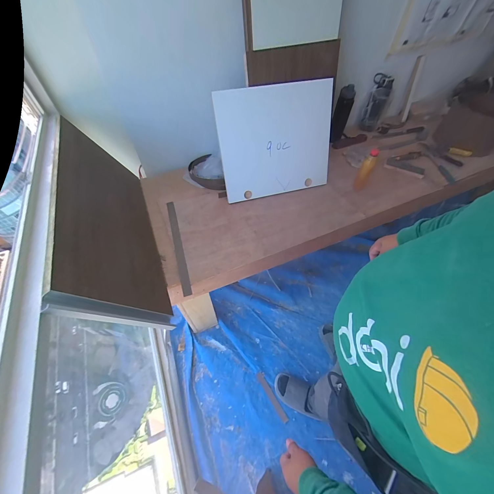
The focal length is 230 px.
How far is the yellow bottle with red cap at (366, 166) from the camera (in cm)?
96.9
